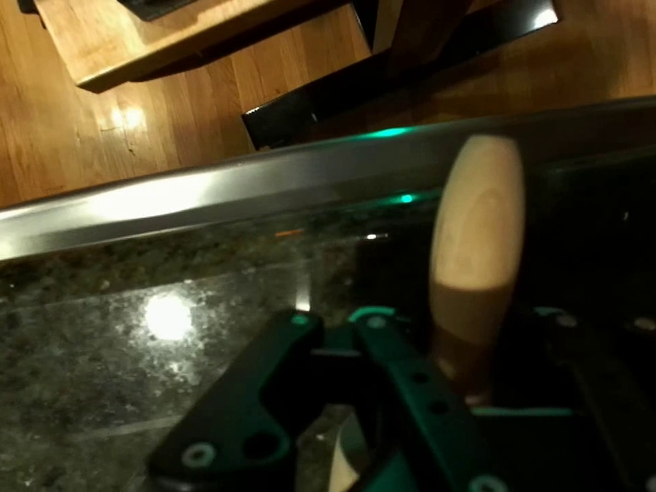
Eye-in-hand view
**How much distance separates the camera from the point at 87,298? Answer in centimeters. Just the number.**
19

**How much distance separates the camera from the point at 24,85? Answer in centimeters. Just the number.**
113

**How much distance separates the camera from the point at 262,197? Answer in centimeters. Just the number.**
22

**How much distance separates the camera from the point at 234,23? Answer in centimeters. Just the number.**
34

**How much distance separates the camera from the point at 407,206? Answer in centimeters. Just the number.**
18

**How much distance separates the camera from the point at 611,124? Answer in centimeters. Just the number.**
20

